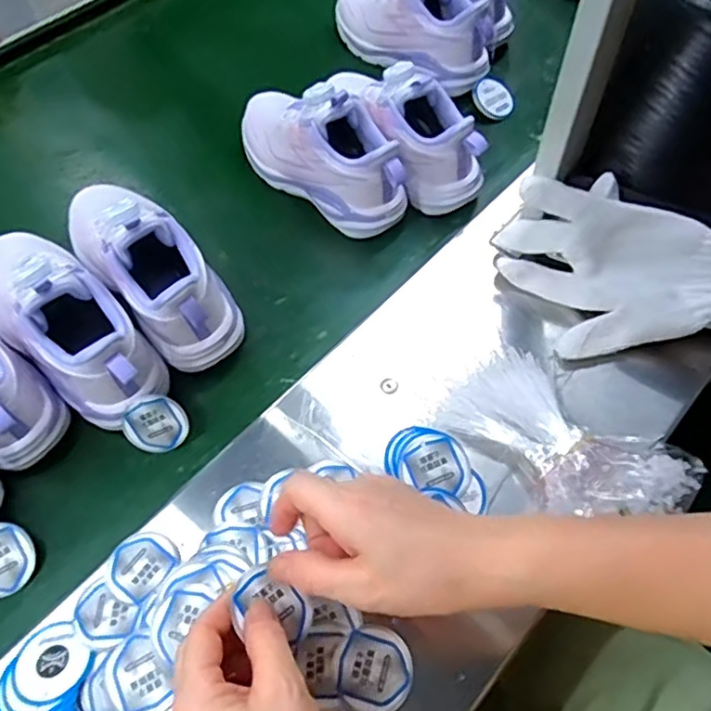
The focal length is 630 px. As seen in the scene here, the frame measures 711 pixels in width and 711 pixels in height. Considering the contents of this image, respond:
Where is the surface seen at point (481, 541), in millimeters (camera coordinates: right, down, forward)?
(63, 93, 315)

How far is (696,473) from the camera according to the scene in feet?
1.405

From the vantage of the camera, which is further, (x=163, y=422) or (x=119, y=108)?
(x=119, y=108)

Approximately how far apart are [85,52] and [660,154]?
0.656m

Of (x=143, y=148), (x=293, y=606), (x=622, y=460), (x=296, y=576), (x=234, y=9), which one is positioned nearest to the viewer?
(x=296, y=576)

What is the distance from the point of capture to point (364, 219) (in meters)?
0.584

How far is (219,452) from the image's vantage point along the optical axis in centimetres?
48.6

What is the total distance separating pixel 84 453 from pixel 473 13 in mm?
550

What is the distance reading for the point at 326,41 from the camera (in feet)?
2.486

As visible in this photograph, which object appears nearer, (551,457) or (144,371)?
(551,457)

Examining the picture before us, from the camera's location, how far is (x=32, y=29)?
0.768 meters

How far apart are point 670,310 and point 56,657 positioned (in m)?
0.490

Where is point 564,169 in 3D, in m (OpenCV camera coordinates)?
(0.165, -0.146, 0.499)

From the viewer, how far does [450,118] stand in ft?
1.943

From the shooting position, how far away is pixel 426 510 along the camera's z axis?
0.327 meters

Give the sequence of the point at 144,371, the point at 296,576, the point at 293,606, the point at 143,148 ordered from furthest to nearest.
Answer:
the point at 143,148, the point at 144,371, the point at 293,606, the point at 296,576

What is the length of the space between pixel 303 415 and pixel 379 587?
18.7 centimetres

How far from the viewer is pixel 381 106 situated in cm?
57.4

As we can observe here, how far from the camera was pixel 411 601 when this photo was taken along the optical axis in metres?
0.306

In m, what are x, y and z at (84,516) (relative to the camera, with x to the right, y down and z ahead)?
(-0.202, 0.120, 0.472)

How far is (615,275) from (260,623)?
36.5cm

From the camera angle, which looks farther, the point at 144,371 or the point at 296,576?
the point at 144,371

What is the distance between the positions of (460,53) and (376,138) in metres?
0.183
